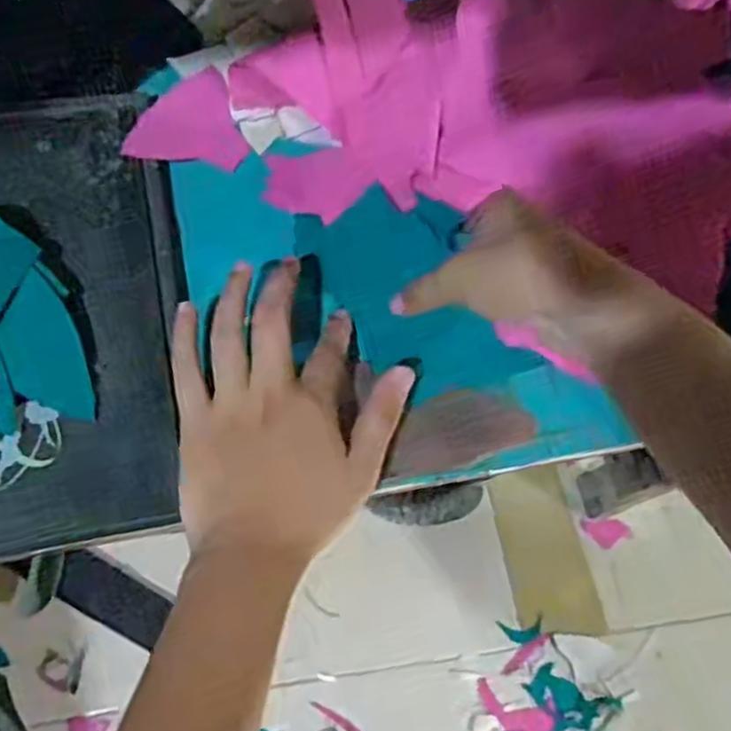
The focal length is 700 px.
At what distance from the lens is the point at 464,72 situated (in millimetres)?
430

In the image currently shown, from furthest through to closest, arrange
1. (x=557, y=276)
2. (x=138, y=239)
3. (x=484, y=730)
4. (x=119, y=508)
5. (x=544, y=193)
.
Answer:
(x=484, y=730), (x=544, y=193), (x=138, y=239), (x=119, y=508), (x=557, y=276)

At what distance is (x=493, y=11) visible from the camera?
0.42m

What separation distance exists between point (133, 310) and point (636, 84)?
11.39 inches

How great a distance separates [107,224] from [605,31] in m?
0.29

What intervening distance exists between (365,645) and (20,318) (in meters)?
0.70

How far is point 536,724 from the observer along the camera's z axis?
87.9cm

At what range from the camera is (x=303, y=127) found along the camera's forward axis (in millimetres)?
420

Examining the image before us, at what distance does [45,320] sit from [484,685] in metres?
0.78

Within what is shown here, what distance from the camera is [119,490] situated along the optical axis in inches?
12.15

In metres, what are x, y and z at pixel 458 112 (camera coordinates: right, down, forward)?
(0.052, -0.147, 0.428)

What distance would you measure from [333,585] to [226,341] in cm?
64.7

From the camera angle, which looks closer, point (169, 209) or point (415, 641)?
point (169, 209)

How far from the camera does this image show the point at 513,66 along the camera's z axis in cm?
42.5

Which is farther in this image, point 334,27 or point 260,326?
point 334,27

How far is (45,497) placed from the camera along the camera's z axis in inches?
11.97

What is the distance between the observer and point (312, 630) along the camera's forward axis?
2.847 feet

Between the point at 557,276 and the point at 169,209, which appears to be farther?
the point at 169,209

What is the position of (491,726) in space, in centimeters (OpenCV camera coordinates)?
(15.6, 45.4, 87.3)

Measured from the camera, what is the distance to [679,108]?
385 millimetres

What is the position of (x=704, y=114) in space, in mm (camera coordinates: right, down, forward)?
(169, -125, 381)

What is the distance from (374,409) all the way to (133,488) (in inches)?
4.56

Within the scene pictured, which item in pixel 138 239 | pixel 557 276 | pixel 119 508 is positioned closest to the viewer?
pixel 557 276
